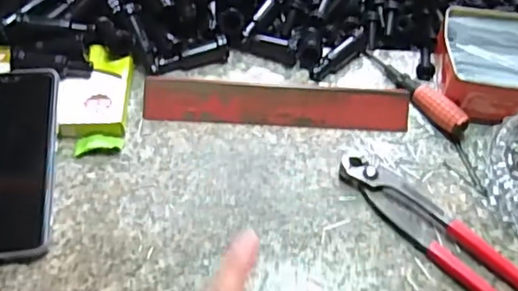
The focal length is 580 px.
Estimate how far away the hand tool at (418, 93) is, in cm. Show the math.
Edge pixels: (366, 50), (464, 130)
Actual span across the line of sight ~ 11.5 cm
Span in the image = sqrt((464 - 366)**2 + (130 - 50)**2) = 127 px
Distance from the camera = focal length * actual span / span in the image = 580 * 11.5 / 127 = 52.5 cm
